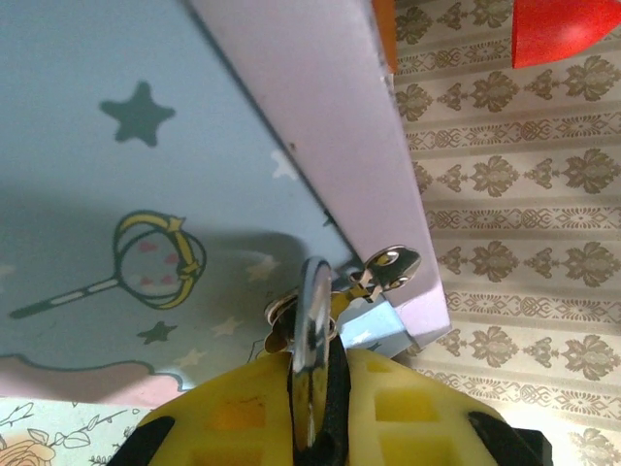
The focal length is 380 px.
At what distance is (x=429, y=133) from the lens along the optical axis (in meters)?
0.667

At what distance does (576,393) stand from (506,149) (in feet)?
1.287

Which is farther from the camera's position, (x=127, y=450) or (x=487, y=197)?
(x=487, y=197)

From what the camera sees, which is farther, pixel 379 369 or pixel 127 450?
pixel 379 369

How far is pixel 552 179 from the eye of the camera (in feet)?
1.924

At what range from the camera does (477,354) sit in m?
0.624

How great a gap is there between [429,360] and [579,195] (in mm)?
356

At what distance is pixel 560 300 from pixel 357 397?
63.6 cm

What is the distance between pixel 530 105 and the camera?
23.63 inches

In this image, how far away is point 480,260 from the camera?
0.626 m

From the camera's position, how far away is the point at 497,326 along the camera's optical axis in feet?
2.010

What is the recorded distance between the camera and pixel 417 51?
679 millimetres

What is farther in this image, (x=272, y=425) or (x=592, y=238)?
(x=592, y=238)

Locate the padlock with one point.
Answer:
(312,302)

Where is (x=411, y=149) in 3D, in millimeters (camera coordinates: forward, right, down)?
(680, 177, -151)

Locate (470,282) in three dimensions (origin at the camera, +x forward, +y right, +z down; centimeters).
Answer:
(63.2, 26.2, 8.1)

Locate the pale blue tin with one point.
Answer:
[147, 175]

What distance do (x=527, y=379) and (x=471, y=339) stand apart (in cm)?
9.9

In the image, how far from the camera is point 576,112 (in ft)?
1.884
